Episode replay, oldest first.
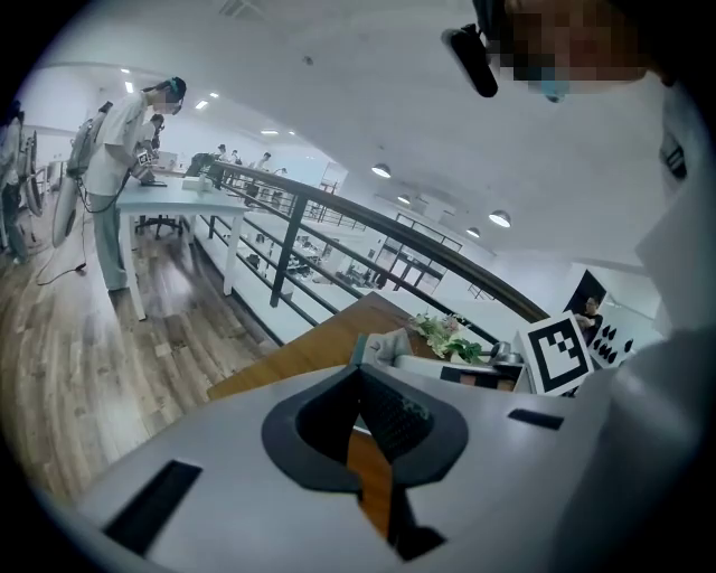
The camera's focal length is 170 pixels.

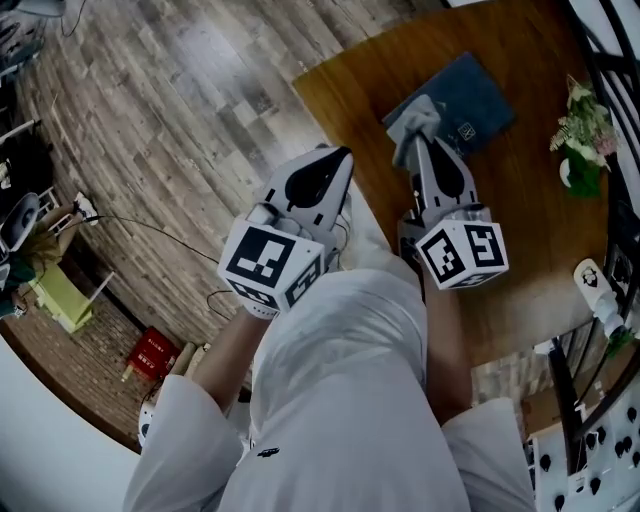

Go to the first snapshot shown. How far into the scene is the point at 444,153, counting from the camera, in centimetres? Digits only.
307.2
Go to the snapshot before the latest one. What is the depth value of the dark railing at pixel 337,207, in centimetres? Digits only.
79.4
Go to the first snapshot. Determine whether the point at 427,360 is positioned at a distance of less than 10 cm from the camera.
no
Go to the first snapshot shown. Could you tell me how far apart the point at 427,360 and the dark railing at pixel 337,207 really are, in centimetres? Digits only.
80.4
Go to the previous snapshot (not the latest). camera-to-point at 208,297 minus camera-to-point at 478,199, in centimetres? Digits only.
-264.0
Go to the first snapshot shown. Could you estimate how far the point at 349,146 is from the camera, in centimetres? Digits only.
377.0
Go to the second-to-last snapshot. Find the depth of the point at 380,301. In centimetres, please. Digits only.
61.2
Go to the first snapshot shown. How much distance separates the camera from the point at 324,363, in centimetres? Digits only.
28.5
